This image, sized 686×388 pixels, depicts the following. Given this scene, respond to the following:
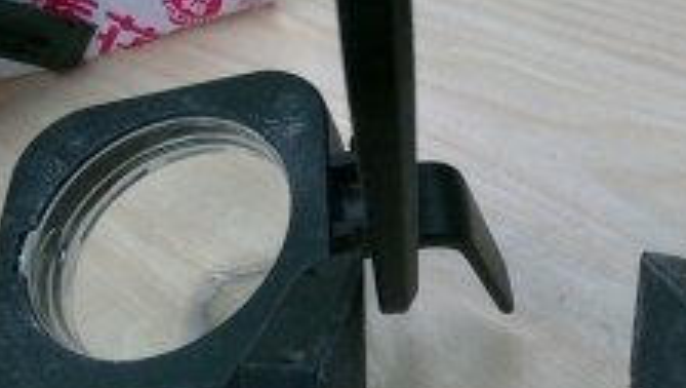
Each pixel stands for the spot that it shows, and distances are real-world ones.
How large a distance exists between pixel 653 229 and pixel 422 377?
0.085 metres

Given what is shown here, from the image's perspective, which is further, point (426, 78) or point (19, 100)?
point (19, 100)

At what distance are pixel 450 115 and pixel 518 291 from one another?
0.242ft

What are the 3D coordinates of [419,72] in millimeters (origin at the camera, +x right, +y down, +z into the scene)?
(30, -46, 257)

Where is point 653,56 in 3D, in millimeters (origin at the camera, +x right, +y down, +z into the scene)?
(112, -50, 232)

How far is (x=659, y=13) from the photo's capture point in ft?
0.792

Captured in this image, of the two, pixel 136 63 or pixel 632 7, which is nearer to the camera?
pixel 632 7

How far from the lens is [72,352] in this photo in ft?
0.434

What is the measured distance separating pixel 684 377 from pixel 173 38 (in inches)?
10.54

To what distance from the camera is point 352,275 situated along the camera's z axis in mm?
95

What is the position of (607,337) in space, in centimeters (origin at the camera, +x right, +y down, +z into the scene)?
(7.7, 4.1, 18.4)

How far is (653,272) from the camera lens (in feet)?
0.292

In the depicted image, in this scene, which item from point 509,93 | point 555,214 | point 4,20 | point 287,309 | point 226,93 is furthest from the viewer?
point 4,20

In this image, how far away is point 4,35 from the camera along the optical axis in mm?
283

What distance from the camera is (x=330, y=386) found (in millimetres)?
75

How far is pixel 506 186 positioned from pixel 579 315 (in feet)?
0.170

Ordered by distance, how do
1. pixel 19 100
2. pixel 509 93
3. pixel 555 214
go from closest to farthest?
pixel 555 214 → pixel 509 93 → pixel 19 100

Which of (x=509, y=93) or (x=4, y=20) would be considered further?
(x=4, y=20)

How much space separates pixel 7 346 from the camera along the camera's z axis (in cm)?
13.7

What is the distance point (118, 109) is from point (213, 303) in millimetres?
84

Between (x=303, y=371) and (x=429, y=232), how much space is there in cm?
7.0

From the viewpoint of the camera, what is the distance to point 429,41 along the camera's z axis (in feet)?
0.867

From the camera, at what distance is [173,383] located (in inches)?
4.82
